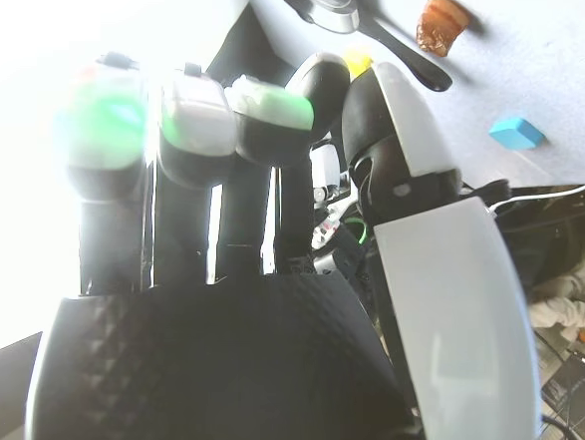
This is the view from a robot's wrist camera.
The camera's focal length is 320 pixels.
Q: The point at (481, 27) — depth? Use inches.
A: About 11.2 in
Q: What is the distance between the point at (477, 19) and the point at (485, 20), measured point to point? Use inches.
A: About 0.3 in
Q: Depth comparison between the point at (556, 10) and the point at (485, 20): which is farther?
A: The point at (485, 20)
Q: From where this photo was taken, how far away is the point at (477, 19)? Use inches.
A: About 10.9 in
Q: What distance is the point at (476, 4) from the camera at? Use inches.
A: About 10.3 in
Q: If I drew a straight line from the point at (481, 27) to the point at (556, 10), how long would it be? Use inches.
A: About 2.6 in
